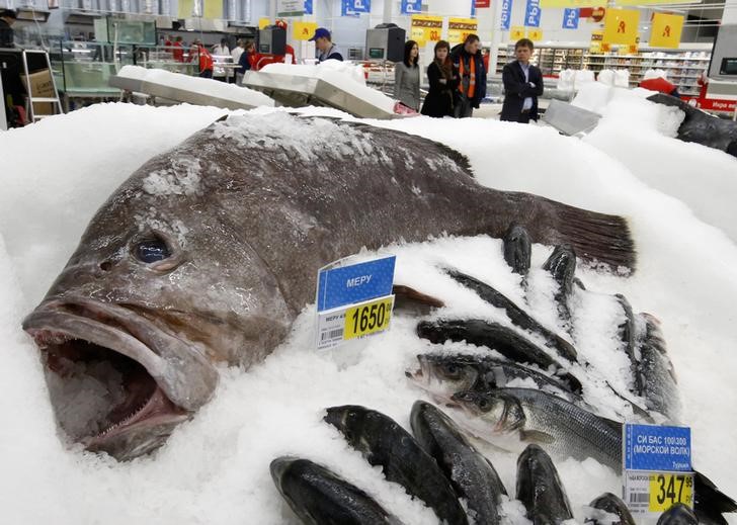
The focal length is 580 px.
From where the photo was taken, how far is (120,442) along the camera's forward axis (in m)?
1.10

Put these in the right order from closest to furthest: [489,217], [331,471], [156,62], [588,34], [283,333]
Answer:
[331,471]
[283,333]
[489,217]
[156,62]
[588,34]

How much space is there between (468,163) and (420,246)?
0.63m

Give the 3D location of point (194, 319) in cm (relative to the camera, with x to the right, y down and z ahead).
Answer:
(-37, 12, 125)

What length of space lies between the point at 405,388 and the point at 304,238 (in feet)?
1.65

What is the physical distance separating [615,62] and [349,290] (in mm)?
17673

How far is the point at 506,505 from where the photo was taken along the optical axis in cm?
106

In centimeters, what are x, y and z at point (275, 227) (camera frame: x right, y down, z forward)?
(-25, -9, 156)

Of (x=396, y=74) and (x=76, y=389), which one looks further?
(x=396, y=74)

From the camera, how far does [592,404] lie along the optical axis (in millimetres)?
1465

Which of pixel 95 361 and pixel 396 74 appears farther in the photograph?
pixel 396 74

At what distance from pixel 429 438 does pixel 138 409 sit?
58 cm

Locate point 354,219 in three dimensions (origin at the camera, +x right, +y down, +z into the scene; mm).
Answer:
(-43, -136, 1821)

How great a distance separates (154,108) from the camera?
2.02 m

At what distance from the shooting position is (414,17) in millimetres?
13398

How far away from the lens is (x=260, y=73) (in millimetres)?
3570

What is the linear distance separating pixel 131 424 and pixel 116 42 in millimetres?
6752

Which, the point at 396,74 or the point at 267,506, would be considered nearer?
the point at 267,506

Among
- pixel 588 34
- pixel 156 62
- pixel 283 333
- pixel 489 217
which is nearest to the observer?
pixel 283 333

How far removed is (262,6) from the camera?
2356 cm

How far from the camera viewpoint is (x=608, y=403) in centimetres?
147

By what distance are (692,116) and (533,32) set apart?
46.5 ft

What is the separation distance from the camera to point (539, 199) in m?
2.39
